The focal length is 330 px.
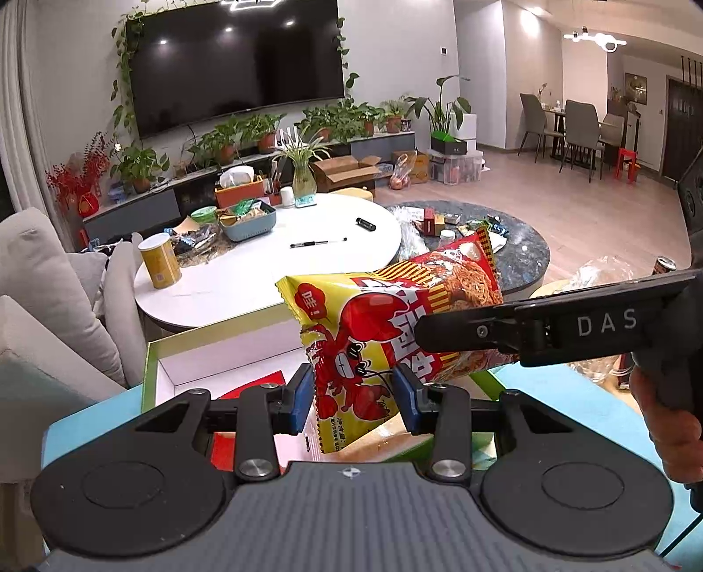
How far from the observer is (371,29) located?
2.132 metres

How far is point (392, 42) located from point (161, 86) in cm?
197.4

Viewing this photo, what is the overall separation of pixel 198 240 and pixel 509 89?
4.148m

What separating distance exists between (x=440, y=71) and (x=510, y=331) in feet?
11.663

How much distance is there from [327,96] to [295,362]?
2518 mm

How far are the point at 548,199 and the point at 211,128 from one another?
2747mm

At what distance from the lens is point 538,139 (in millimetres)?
3752

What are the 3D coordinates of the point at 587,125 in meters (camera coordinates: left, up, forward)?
(-2.586, 1.848, 2.549)

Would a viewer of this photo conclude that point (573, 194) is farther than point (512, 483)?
Yes

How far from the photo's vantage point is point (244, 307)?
62.2cm

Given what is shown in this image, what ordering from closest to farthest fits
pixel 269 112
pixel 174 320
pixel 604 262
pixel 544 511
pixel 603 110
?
pixel 544 511
pixel 604 262
pixel 174 320
pixel 269 112
pixel 603 110

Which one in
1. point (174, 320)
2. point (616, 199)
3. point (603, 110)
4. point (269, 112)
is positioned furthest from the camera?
point (603, 110)

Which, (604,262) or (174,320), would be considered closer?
(604,262)

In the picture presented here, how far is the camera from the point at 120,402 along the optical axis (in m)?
0.308

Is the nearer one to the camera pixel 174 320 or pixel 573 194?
pixel 174 320

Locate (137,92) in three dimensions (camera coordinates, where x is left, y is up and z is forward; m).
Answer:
(1.412, 1.334, 1.523)

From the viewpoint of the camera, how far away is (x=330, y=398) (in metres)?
0.142

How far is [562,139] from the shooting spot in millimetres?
3394

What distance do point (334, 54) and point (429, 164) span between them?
4.029 ft

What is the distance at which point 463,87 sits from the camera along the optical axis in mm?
3438

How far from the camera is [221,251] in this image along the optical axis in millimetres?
845

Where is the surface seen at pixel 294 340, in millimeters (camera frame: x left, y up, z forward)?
(63, -51, 362)

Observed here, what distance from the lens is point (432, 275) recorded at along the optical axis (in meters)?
0.156
